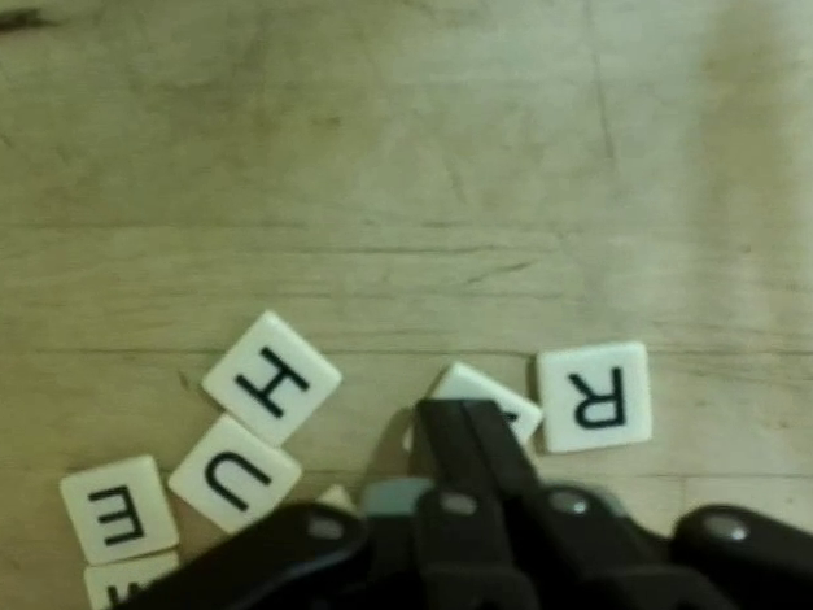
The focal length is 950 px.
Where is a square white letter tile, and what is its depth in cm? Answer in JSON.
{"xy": [475, 383], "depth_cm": 17.2}
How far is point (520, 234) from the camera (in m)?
0.166
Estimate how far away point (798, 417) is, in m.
0.172
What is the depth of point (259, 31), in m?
0.160
